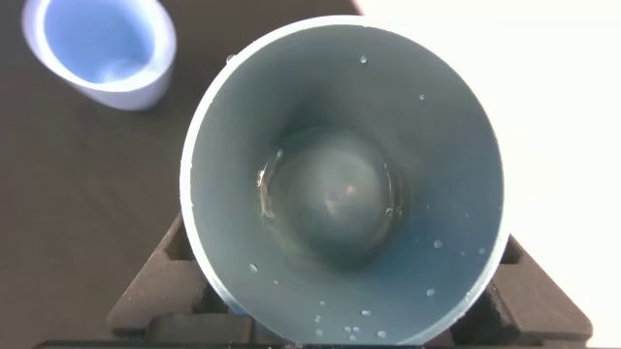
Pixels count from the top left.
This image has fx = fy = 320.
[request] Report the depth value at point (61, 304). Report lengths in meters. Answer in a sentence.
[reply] In this image, the depth of point (61, 304) is roughly 0.263 meters.
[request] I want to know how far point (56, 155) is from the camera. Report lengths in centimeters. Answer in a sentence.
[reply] The z-distance from the camera to point (56, 155) is 27.0 centimeters.
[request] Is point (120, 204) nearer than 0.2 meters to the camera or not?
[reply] No.
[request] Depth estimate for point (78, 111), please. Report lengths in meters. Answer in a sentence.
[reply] Looking through the camera, point (78, 111) is about 0.278 meters away.
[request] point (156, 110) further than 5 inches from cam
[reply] Yes.
